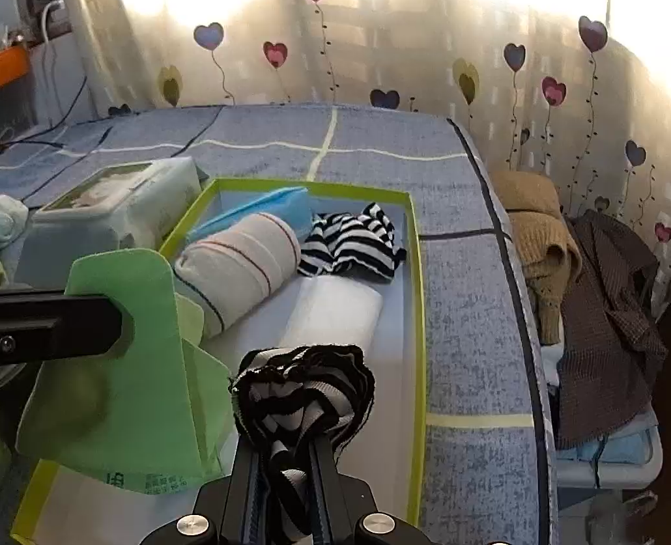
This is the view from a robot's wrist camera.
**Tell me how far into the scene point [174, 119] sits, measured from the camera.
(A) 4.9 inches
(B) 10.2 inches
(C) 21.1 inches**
C

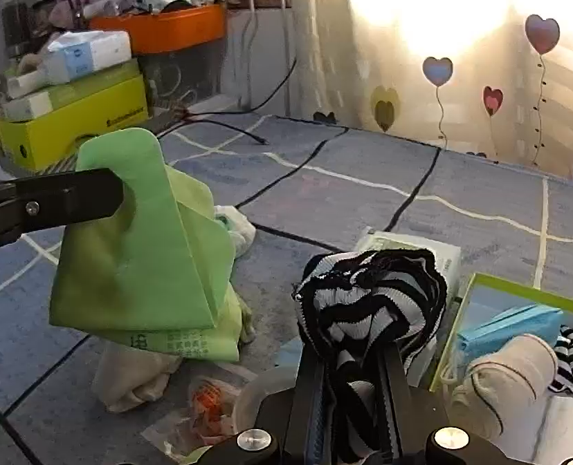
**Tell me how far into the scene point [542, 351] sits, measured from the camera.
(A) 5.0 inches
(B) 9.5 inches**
B

